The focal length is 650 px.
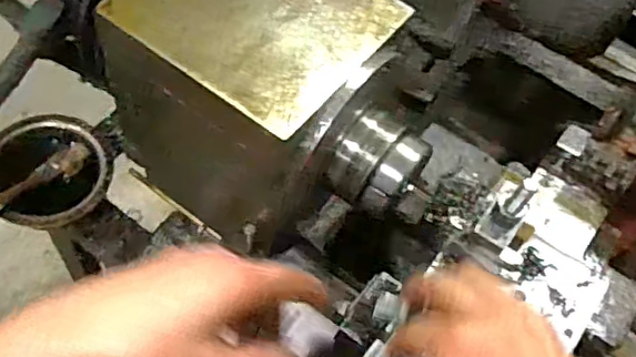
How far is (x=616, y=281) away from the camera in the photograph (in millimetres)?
560

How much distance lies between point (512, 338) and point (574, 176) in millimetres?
336

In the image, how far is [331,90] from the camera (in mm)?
440

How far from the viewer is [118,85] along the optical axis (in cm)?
51.2

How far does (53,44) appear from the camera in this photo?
0.540m

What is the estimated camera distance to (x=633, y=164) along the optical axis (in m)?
0.583

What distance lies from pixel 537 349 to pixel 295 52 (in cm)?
25.2

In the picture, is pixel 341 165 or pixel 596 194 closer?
pixel 341 165

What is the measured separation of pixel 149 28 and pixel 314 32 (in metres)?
0.115

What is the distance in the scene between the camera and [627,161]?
1.916ft

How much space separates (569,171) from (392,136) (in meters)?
0.202

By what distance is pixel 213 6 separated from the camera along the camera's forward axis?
18.08 inches

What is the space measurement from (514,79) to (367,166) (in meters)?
1.115

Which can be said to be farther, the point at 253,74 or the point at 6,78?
the point at 6,78

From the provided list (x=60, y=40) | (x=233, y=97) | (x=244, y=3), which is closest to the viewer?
(x=233, y=97)

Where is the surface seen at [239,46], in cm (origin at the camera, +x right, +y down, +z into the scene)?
(-5.4, -9.0, 44.3)

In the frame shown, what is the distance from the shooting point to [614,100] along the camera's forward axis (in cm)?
87.0

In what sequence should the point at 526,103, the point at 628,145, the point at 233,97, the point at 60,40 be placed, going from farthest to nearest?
the point at 526,103 → the point at 628,145 → the point at 60,40 → the point at 233,97

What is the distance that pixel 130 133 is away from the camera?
1.805 ft

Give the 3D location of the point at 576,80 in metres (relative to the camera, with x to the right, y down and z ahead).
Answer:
(0.339, -0.128, 0.891)

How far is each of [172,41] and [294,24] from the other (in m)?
0.086

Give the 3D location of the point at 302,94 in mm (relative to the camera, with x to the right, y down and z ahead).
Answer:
(-11, -55, 432)

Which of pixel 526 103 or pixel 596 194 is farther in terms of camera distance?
pixel 526 103
